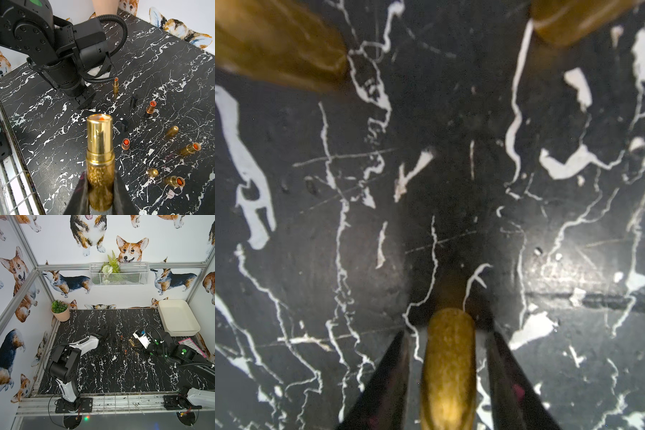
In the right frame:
Given the spot at (556,390) and the spot at (547,187), the farther one from the lens is the spot at (556,390).
The distance from the spot at (422,131) to the gold glitter cap at (450,369) is 71 mm.
The distance from the camera to the spot at (422,131) comes out to 74 mm.
In the real scene, the spot at (601,407) and the spot at (593,175) are separated by 99 mm, point to point.
From the viewpoint of this photo, the gold glitter cap at (450,369) is 77 mm away.
Taking depth into account, the spot at (249,136) and the spot at (275,108) are 13 mm apart.
